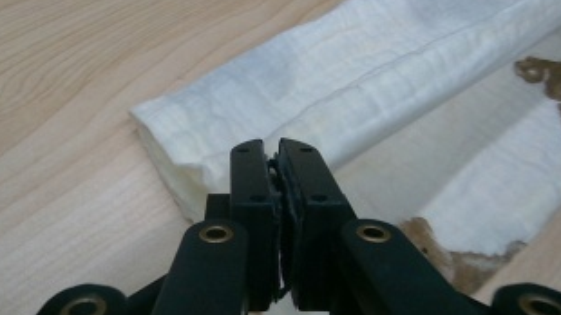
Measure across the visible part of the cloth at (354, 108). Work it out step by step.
Actual span ~ 22.8 cm
Opposite edges: (136, 108), (556, 108)
Apparent span = 556 - 136 = 420 px
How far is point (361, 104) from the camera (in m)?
0.175
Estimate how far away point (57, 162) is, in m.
0.173
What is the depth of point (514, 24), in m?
0.209
